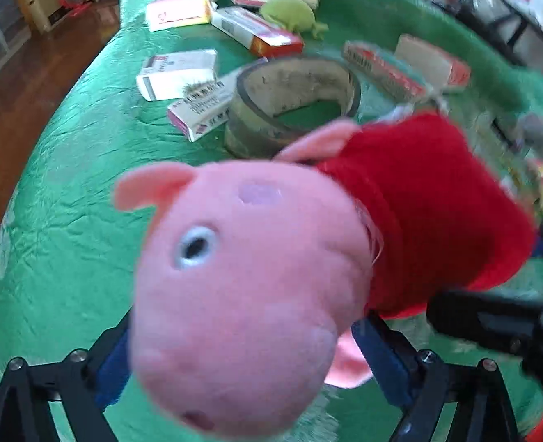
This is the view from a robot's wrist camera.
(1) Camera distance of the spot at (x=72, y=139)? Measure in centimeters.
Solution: About 16.0 centimeters from the camera.
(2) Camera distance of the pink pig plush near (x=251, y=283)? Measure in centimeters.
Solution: About 7.0 centimeters from the camera.
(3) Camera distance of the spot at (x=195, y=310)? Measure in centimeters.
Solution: About 6.7 centimeters from the camera.
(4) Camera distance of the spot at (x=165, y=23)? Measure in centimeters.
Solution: About 22.6 centimeters from the camera.
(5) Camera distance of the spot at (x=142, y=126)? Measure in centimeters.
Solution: About 16.4 centimeters from the camera.
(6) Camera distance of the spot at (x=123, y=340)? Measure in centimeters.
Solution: About 7.4 centimeters from the camera.
